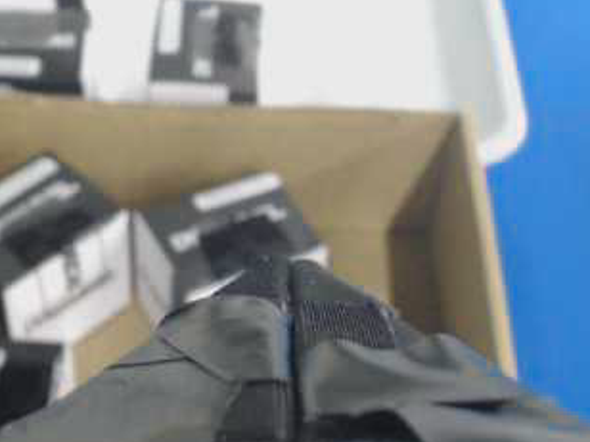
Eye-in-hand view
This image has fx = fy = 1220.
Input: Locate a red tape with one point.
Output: Not in frame
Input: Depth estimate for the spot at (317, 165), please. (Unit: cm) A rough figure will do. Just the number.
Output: 47
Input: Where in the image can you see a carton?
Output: (27, 243)
